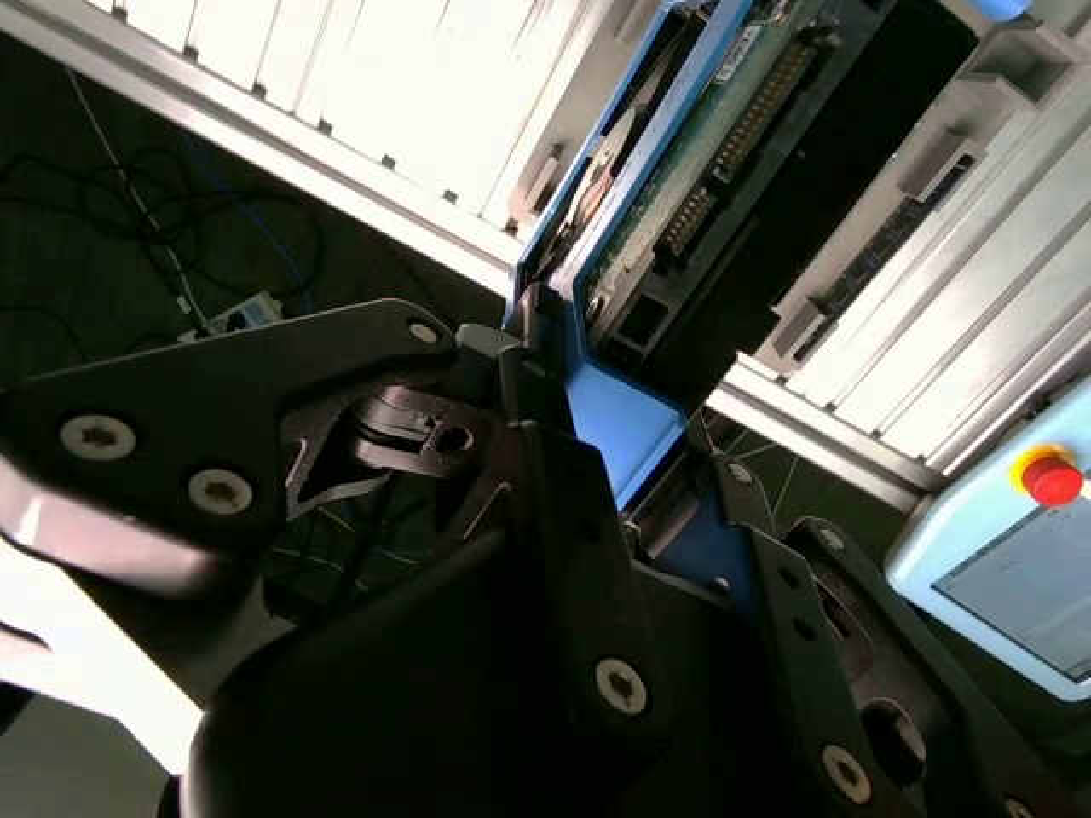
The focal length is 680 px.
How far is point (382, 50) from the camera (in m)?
0.36
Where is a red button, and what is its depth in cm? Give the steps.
Position in the image: (1050, 481)
Edges: (1034, 499), (1069, 464)
Apparent size = sqrt((1069 - 1034)**2 + (499 - 464)**2) = 49 px
True size ~ 2.8 cm
Depth = focal length * true size / apparent size = 680 * 2.8 / 49 = 38.9 cm
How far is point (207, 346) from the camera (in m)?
0.08
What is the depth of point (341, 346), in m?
0.10
